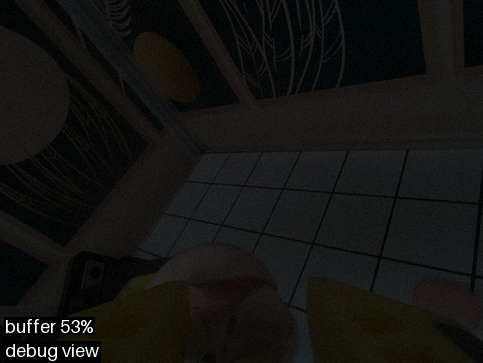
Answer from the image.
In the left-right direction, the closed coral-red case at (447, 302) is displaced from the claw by 8.5 inches right.
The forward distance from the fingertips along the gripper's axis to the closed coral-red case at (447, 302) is 6.2 inches.
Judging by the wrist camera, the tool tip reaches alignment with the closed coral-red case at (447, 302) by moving down.
